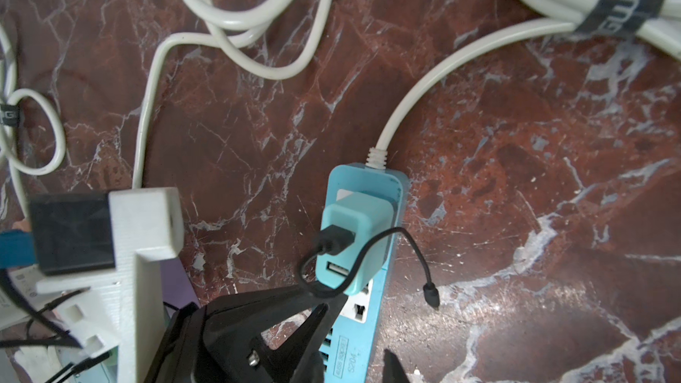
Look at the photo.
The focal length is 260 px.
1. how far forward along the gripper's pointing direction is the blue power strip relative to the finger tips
The blue power strip: 66 mm.
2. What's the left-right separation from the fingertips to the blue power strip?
Around 5 mm left.
